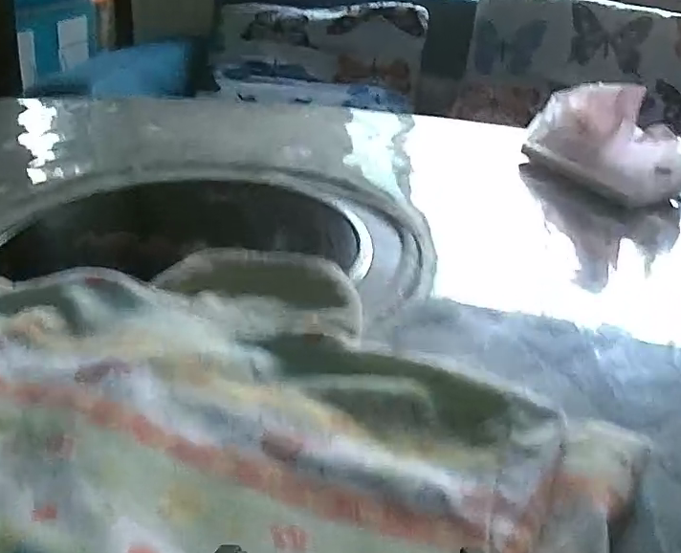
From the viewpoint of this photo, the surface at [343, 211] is 448 mm away.
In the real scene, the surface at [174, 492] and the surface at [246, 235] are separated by 241 mm, point to point.
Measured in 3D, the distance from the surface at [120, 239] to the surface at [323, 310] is 174 mm.
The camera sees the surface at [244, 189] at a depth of 491 mm.
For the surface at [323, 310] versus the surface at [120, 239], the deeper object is the surface at [120, 239].
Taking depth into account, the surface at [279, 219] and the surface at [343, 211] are 40 mm apart.
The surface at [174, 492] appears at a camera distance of 197 mm.
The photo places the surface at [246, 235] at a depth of 422 mm.
